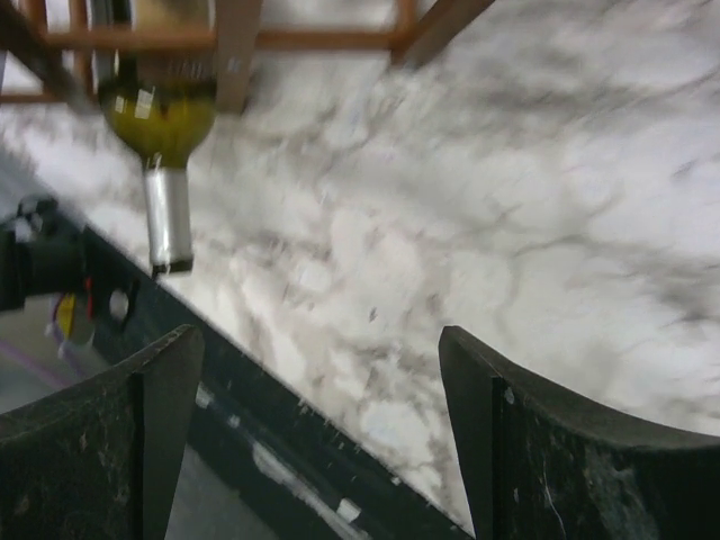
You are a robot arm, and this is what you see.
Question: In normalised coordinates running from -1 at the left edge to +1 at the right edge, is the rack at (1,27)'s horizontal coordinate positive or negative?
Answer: negative

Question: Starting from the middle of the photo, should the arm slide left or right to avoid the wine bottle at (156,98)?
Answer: right

